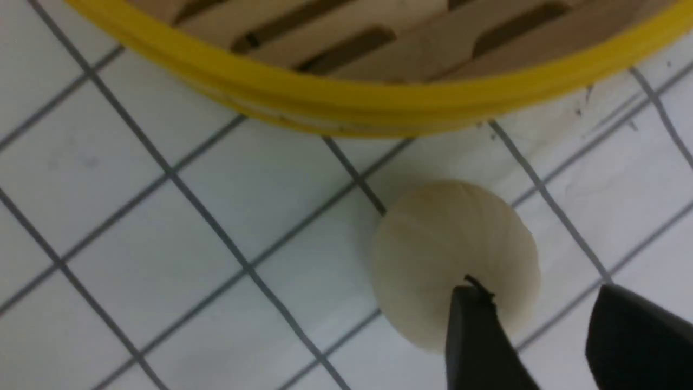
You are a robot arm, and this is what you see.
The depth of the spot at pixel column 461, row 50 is 14 centimetres.
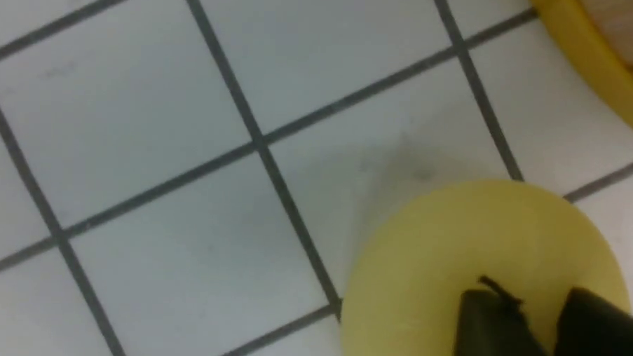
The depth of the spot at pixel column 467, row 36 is 14 centimetres.
